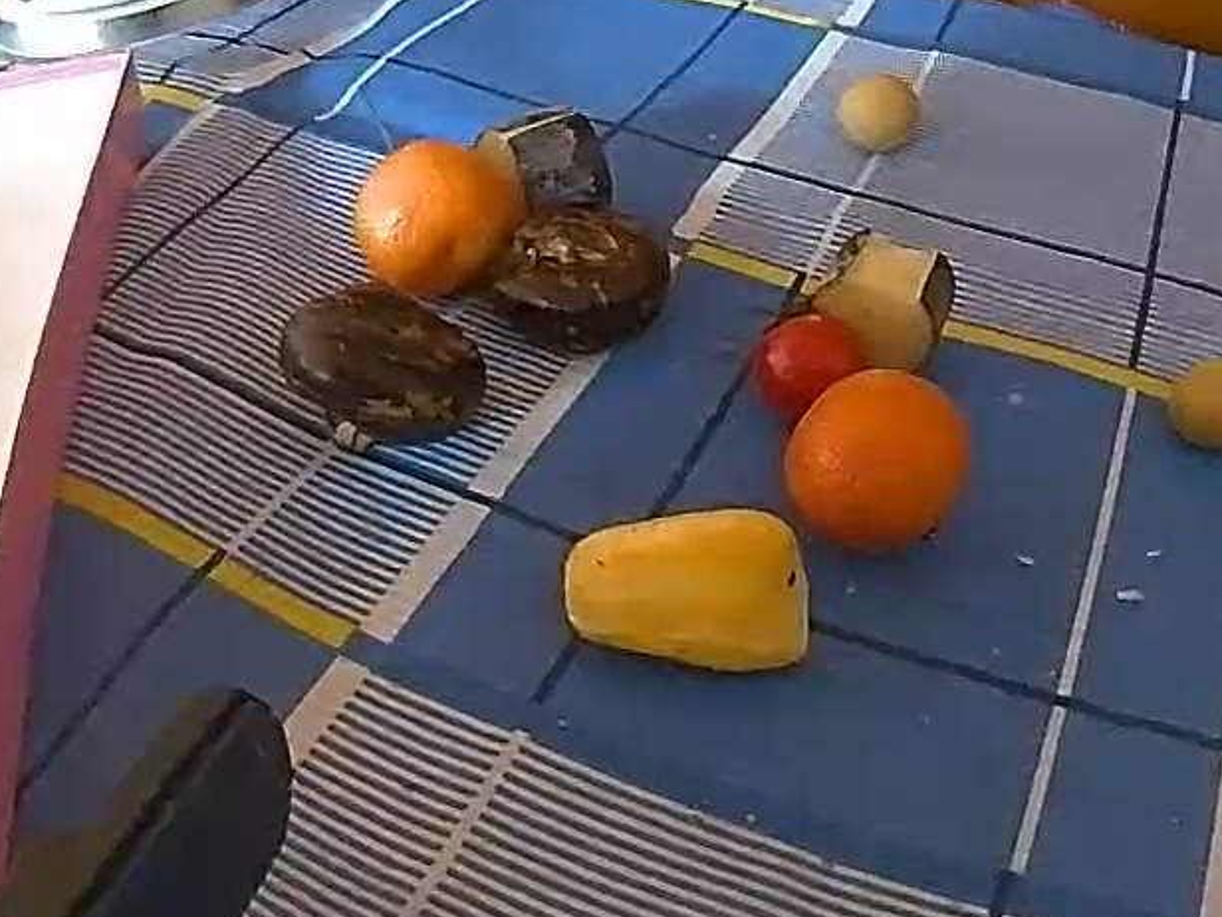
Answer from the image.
Can you tell me if the yellow fruit at x=695, y=590 is narrow enough for a gripper that opens to 0.7 inches?
Answer:
No
Within the camera frame, is the red tomato at x=806, y=348 situated up or down from the yellow fruit at x=695, y=590?
Answer:
Up
Should the red tomato at x=806, y=348 be moved right or left so that it lands in the horizontal middle of the photo?
Answer:
Left
